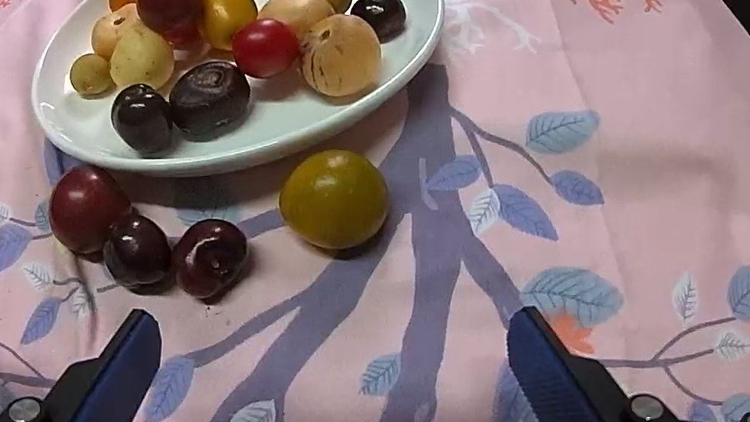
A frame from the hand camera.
<question>Which side of the red fruit at pixel 88,200, left or right in the camera view, faces away from the yellow fruit at pixel 336,197?</question>
<answer>left</answer>
<question>Starting above the red fruit at pixel 88,200, does the gripper need to move left in the image to reach the yellow fruit at pixel 336,197?</question>
<answer>no</answer>
